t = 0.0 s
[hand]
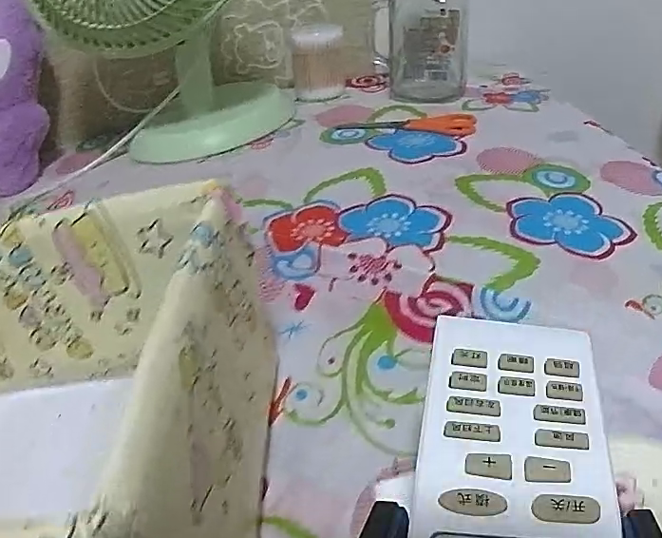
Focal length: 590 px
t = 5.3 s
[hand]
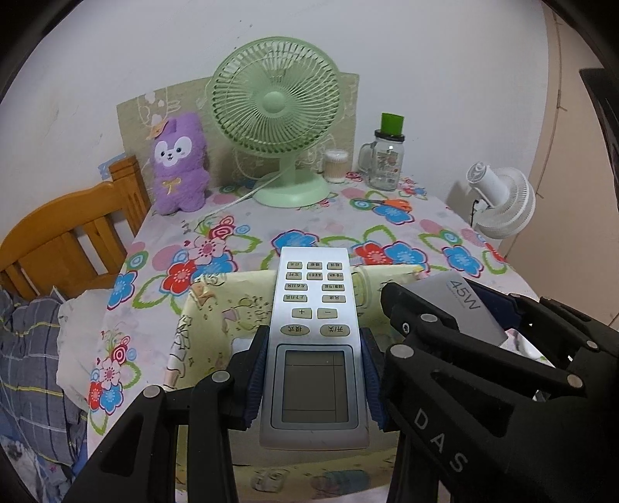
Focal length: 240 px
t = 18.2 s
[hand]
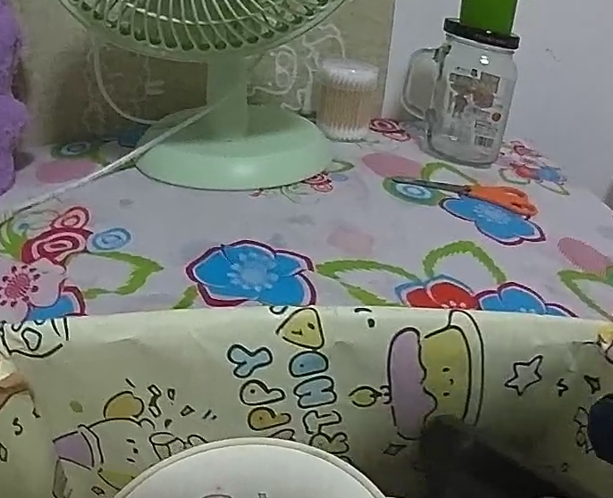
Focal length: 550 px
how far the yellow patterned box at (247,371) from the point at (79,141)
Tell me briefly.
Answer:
About 45.4 centimetres.
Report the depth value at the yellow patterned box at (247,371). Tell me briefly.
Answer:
Depth: 14.2 centimetres.
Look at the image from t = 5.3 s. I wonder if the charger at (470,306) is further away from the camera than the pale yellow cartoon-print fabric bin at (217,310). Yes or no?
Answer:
No.
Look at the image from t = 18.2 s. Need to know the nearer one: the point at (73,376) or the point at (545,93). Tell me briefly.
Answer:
The point at (73,376) is in front.
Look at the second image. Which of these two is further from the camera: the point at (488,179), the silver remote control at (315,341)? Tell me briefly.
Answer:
The point at (488,179) is further away.
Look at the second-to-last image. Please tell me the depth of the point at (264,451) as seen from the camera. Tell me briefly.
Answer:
It's 14.3 centimetres away.
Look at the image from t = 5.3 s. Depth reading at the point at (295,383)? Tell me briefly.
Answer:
Around 9.2 centimetres.
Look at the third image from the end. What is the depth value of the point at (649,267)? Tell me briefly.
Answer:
Maybe 30.1 centimetres.
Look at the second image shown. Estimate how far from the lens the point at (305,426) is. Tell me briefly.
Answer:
Close to 8.0 centimetres.
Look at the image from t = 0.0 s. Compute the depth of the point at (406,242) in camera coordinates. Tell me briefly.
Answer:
I'd estimate 35.0 centimetres.
